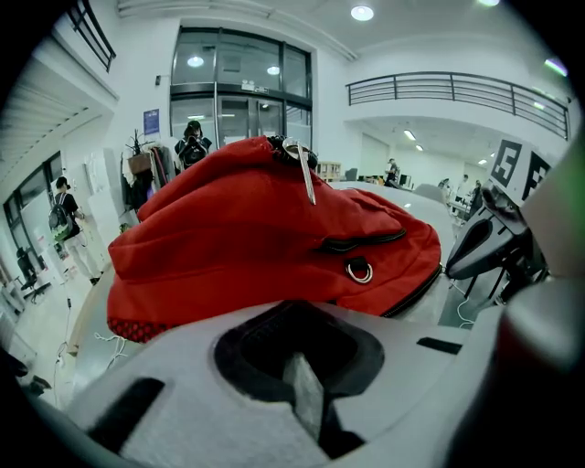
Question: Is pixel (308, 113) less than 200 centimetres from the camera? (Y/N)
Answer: N

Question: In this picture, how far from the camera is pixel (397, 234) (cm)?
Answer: around 17.1 centimetres

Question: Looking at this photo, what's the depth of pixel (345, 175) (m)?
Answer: around 3.411 metres

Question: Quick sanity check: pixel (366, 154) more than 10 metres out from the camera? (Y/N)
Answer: N

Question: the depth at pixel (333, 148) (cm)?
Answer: around 368.0 centimetres

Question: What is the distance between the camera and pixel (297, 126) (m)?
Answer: around 3.216 metres

